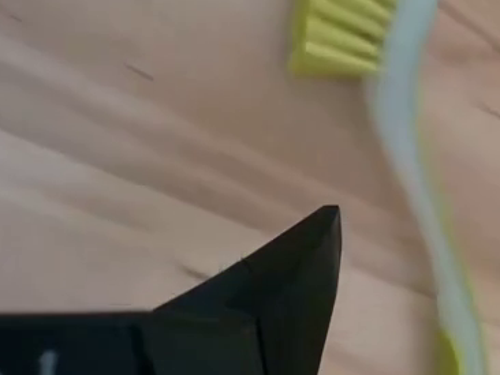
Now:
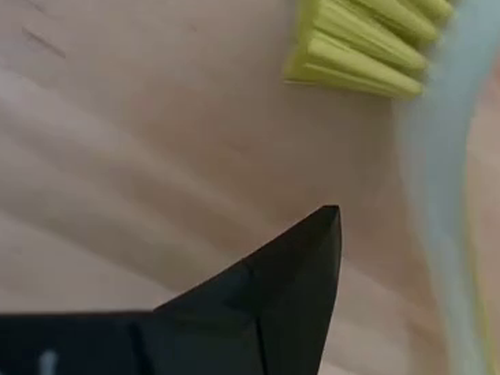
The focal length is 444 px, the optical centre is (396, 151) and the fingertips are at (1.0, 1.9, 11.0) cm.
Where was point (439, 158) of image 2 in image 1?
[399, 114]
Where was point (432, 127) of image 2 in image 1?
[390, 93]
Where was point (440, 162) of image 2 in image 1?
[400, 117]
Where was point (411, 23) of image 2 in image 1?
[367, 28]
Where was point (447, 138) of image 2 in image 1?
[402, 99]
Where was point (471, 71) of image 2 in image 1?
[410, 53]
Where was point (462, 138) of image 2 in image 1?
[412, 101]
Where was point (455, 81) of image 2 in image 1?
[400, 62]
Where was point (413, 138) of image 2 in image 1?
[378, 102]
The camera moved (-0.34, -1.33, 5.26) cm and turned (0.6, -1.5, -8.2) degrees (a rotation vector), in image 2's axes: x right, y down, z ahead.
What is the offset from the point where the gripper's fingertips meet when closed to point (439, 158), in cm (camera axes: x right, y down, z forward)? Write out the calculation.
Same point in image 1: (399, 114)
Lens distortion: small
Without the rotation = (399, 114) rotated by (-0.6, 1.5, 8.2) degrees = (415, 120)
Shift in y = 120 - 158 = -38 px
Pixels from centre = 120 - 151 = -31 px
Depth = (focal length × move down - pixels from centre × move ahead) / shift = (444 × (-1.33) - (-31) × 5.26) / (-38) = (-590.52 - (-163.06)) / (-38) = -427.46 / (-38) = 11.2 cm
Right of the camera = (x - centre x) × depth / focal length = (439 - 396) × 11.2 / 444 = 1.1 cm
Down from the camera = (y - centre y) × depth / focal length = (158 - 151) × 11.2 / 444 = 0.2 cm
Offset = (right, down, depth) - fingertips = (1.1, 0.2, 11.2) - (1.0, 1.9, 11.0) = (0.1, -1.7, 0.2) cm
Between the fingers? maybe
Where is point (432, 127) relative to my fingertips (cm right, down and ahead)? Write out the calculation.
Same point in image 1: (390, 93)
Lens distortion: small
Without the rotation = (390, 93) rotated by (-0.6, 1.5, 8.2) degrees = (410, 98)
Shift in y = 98 - 127 = -29 px
Pixels from centre = 98 - 151 = -53 px
Depth = (focal length × move down - pixels from centre × move ahead) / shift = (444 × (-1.33) - (-53) × 5.26) / (-29) = (-590.52 - (-278.78)) / (-29) = -311.74 / (-29) = 10.7 cm
Right of the camera = (x - centre x) × depth / focal length = (432 - 396) × 10.7 / 444 = 0.9 cm
Down from the camera = (y - centre y) × depth / focal length = (127 - 151) × 10.7 / 444 = -0.6 cm
Offset = (right, down, depth) - fingertips = (0.9, -0.6, 10.7) - (1.0, 1.9, 11.0) = (-0.1, -2.5, -0.3) cm
Between the fingers? no
